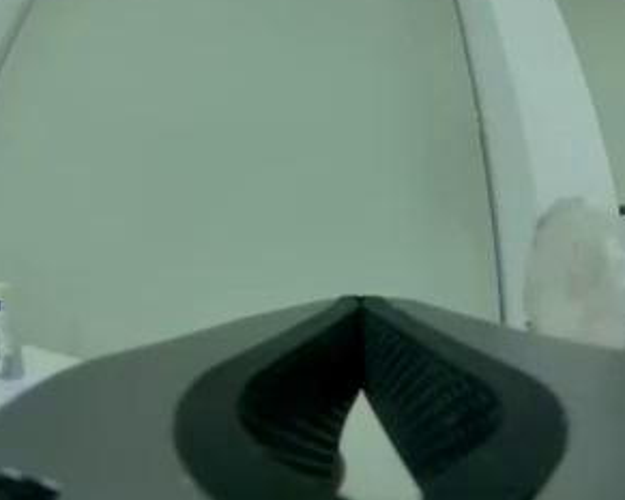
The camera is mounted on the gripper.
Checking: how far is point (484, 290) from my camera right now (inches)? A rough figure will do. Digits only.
27
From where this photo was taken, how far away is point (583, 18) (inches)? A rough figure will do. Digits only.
26
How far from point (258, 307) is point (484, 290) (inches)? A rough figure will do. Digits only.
19
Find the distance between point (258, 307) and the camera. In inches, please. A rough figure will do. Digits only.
28
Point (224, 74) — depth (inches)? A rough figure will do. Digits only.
29
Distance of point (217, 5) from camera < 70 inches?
Yes
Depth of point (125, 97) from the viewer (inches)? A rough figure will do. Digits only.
30
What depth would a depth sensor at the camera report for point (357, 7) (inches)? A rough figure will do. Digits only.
29
